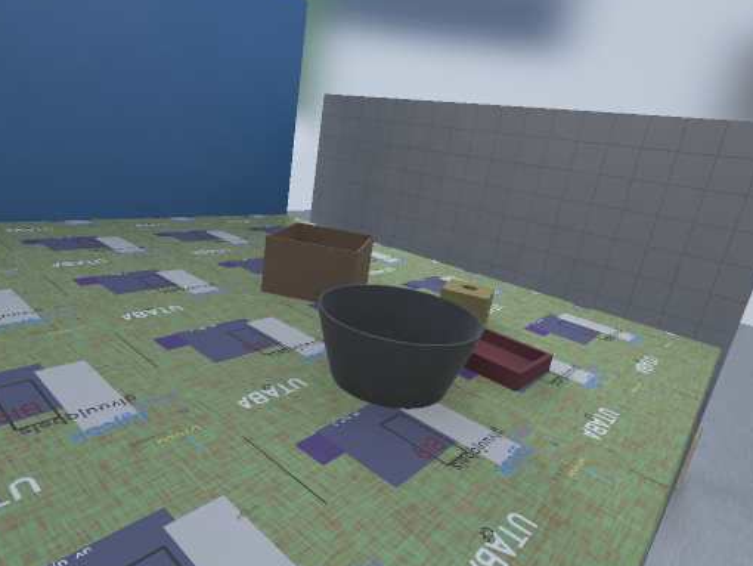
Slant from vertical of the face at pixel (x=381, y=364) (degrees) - 17°
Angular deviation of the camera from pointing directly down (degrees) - 74°
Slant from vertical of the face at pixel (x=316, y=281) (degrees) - 0°
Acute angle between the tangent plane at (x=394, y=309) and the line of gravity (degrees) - 17°
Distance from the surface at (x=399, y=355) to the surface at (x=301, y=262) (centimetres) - 30.2 cm
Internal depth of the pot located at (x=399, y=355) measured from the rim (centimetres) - 6.8 cm
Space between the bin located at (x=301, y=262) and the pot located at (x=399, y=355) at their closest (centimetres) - 11.1 cm
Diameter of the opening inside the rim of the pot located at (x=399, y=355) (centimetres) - 15.6 cm
